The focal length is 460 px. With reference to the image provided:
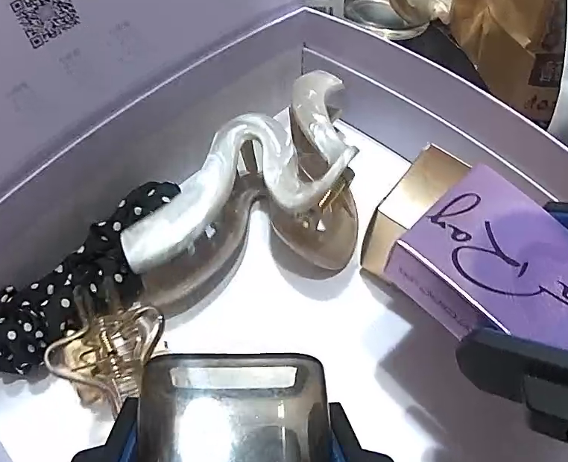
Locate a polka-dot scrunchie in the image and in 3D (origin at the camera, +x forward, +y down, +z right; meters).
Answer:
(67, 289), at (0.150, 0.020, -0.077)

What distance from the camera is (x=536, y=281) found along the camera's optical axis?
111 mm

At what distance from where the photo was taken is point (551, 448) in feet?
0.45

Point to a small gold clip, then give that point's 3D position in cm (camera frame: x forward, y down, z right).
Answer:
[104, 356], at (13.9, 4.1, -5.9)

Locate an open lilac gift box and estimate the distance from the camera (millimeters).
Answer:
(492, 102), 164 millimeters

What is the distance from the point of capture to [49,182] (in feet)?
0.47

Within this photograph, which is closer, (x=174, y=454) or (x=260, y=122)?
(x=174, y=454)

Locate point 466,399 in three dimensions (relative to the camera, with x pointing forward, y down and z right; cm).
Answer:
(15.1, 5.9, 6.9)

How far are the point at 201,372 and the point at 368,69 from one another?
157 millimetres

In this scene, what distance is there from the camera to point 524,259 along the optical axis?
0.12m

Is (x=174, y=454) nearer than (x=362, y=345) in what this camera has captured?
Yes

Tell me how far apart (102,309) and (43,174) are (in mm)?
53

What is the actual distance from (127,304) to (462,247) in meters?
0.11

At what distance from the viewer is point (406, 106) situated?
19.4 centimetres

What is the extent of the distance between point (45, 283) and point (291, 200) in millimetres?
94

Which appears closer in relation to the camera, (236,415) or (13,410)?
(236,415)

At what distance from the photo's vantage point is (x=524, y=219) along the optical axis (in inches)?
4.90

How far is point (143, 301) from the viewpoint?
156 mm

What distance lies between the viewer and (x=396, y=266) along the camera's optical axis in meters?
0.12

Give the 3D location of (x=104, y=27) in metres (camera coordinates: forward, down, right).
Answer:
(0.138, -0.072, -0.059)

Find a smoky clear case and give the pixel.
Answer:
(231, 453)
